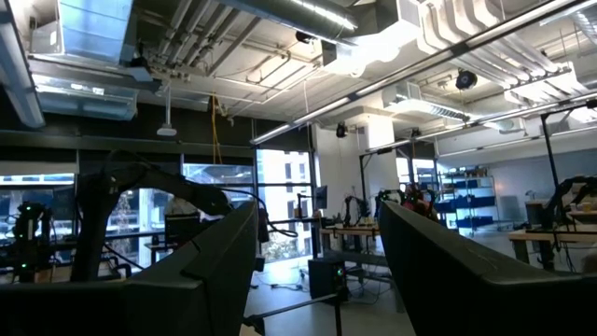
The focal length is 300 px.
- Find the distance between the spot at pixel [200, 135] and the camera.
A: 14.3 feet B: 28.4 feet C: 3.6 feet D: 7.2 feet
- A
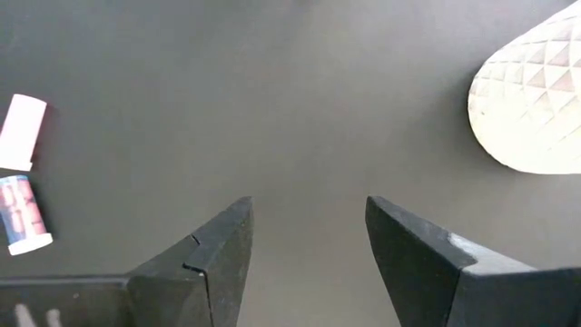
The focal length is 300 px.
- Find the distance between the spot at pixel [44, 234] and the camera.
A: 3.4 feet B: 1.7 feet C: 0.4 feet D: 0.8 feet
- D
